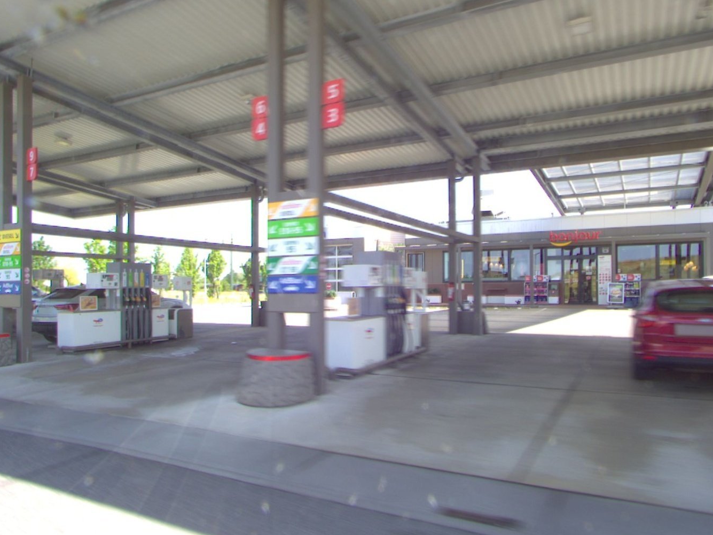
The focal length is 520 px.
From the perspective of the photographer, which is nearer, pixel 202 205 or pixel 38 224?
pixel 38 224

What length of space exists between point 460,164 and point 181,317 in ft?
29.0

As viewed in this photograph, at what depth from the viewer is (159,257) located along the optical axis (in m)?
47.3

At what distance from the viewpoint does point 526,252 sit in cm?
2793

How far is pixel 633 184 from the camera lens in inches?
901

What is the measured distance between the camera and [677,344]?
23.3 feet

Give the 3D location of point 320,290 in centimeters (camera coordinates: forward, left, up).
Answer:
(712, 49, -30)

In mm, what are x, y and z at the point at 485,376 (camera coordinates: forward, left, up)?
(8454, -2089, -1693)

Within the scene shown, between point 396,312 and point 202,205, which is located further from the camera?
point 202,205

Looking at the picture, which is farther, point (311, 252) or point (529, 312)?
point (529, 312)

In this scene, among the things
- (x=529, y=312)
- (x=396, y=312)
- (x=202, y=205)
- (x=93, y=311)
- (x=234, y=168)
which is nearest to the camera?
(x=396, y=312)

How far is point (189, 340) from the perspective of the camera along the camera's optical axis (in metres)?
14.1

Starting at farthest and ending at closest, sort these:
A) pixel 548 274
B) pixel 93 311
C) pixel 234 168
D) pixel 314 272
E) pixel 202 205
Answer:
pixel 548 274
pixel 202 205
pixel 234 168
pixel 93 311
pixel 314 272

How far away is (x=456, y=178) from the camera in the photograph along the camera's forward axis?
14733mm

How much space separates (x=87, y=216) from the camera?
959 inches

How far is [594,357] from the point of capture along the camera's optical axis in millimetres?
10237

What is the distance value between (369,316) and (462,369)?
6.09 feet

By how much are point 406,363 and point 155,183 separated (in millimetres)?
14149

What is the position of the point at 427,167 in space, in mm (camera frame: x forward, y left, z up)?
(16524, -2231, 3032)

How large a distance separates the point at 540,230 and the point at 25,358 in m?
23.7

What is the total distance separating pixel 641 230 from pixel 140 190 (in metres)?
22.7

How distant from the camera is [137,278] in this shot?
13022 mm

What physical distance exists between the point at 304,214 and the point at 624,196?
21297 mm
